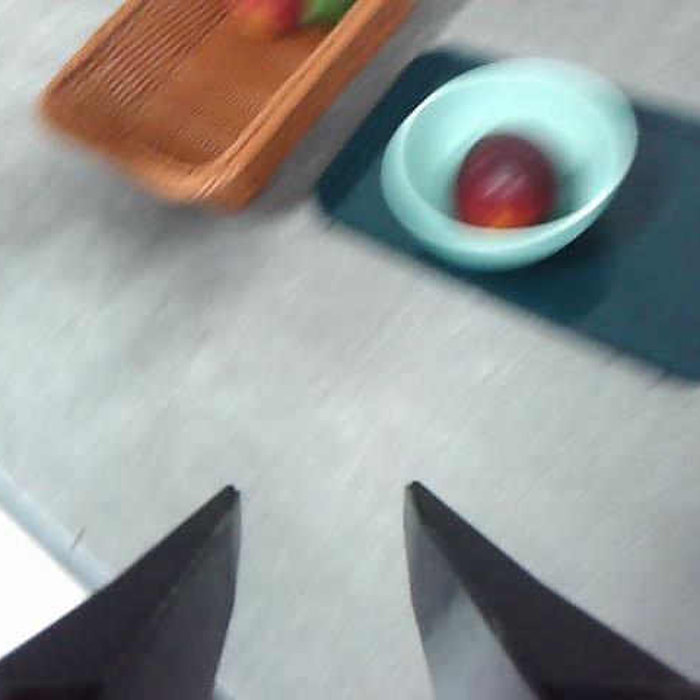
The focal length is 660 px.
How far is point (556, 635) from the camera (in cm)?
7.3
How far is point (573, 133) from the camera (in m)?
0.370
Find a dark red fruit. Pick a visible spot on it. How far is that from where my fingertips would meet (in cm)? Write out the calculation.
Where the fingertips would meet: at (324, 505), depth ≈ 12.3 cm
Dark red fruit: at (506, 183), depth ≈ 34.2 cm
Ahead = object depth − fingertip depth = 34.2 − 12.3 = 21.9 cm
Right of the fingertips ≈ 9.6 cm
Down from the fingertips ≈ -11.5 cm
Distance = √(ahead² + right² + down²) = √(21.9² + 9.6² + (-11.5)²) = 26.5 cm
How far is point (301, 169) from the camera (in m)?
0.461
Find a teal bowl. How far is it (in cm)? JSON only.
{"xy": [556, 102], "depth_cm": 37.0}
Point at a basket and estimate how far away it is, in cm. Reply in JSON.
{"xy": [199, 108], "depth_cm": 50.7}
